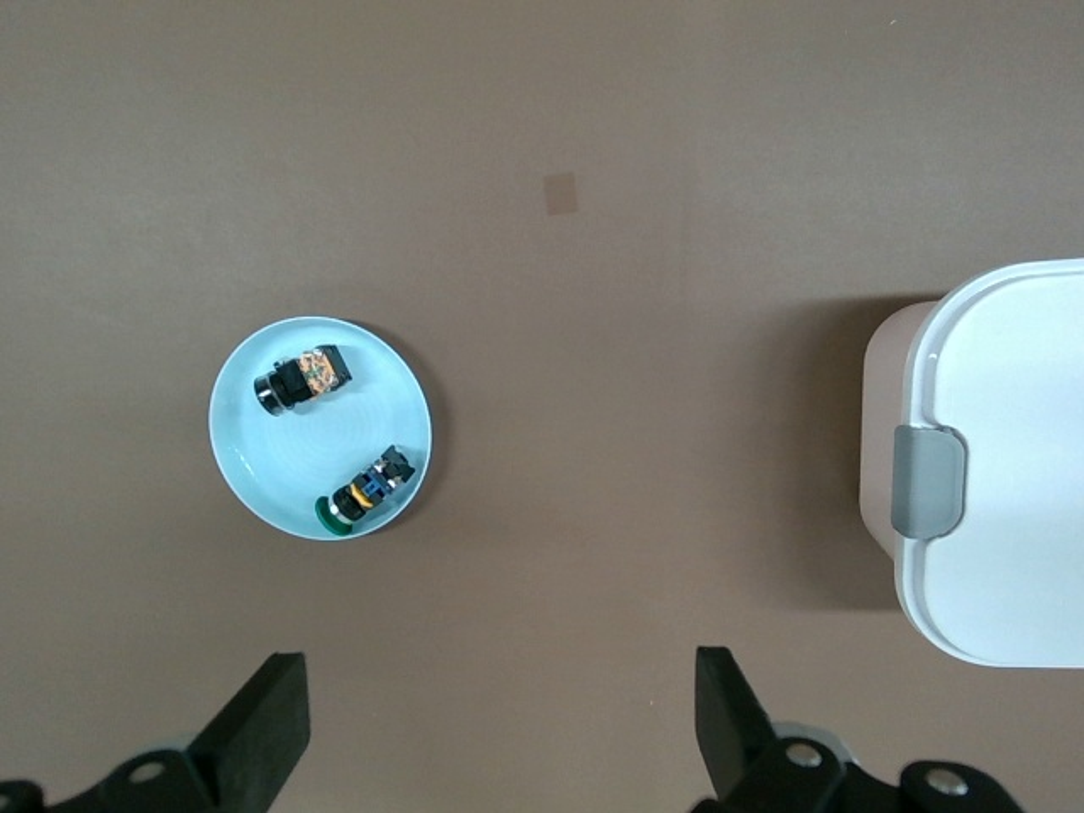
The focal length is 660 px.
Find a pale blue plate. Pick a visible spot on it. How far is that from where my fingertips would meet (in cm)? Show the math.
Where the fingertips would meet: at (506, 661), depth ≈ 16.4 cm
Pale blue plate: at (280, 461), depth ≈ 55.4 cm
Forward = object depth − fingertip depth = 55.4 − 16.4 = 39.0 cm
Right of the fingertips ≈ -21.6 cm
Down from the fingertips ≈ -2.2 cm
Straight-line distance = √(forward² + right² + down²) = √(39.0² + (-21.6)² + (-2.2)²) = 44.6 cm
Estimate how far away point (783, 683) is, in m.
0.559
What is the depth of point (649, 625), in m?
0.559
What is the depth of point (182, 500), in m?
0.570
